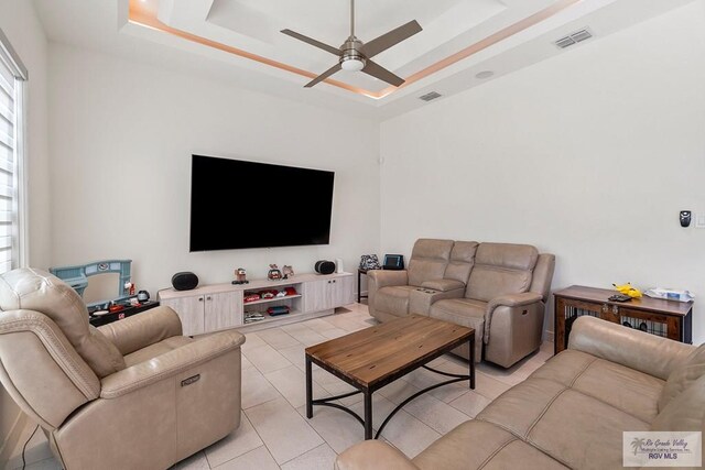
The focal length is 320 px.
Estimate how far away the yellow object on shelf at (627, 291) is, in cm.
265.8
